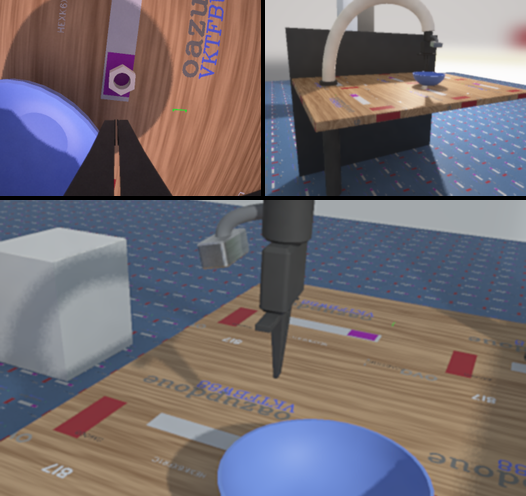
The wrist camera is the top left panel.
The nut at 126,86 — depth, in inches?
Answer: Estimated at 8.0 in.
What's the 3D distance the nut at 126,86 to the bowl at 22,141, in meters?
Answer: Straight line: 0.147 m.
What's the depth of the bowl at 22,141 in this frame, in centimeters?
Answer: The depth is 21.9 cm.
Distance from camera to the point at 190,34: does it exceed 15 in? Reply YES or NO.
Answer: NO
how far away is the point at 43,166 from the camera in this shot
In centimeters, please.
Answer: Roughly 23.2 cm from the viewpoint.
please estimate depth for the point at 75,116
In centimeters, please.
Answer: Close to 19.8 cm.
